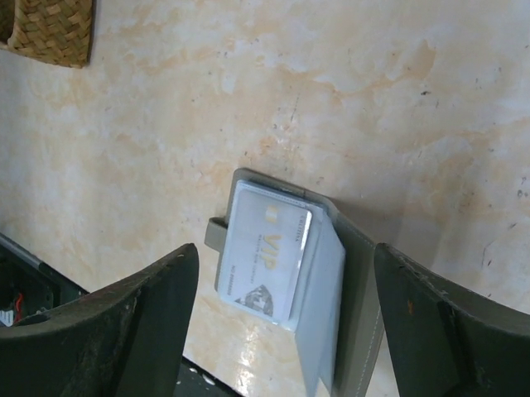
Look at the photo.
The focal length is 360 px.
Q1. To get my fingers lined up with the wicker tray at (36, 28), which way and how far do I move sideways? Give it in centimetres. Just the number. Count left as positive.
A1. 20.4

Q2. Distance the end effector must still advance to come level with the wicker tray at (36, 28)? Give it in centimetres. Just the number.
A2. 20.9

